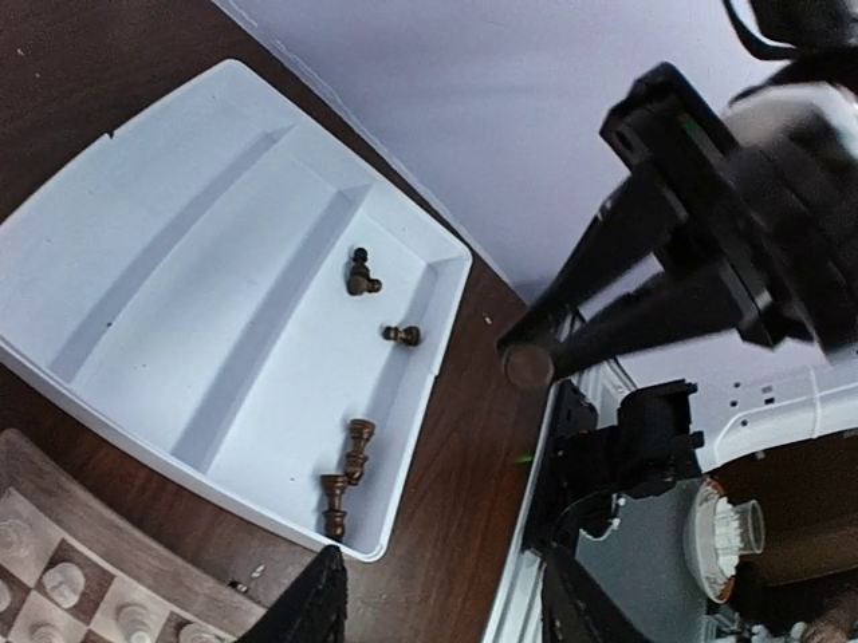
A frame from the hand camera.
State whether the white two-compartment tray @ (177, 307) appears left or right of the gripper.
left
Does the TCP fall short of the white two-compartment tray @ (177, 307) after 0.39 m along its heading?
No
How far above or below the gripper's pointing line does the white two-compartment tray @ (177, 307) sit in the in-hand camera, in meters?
0.004 up
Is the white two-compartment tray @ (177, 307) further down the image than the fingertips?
No
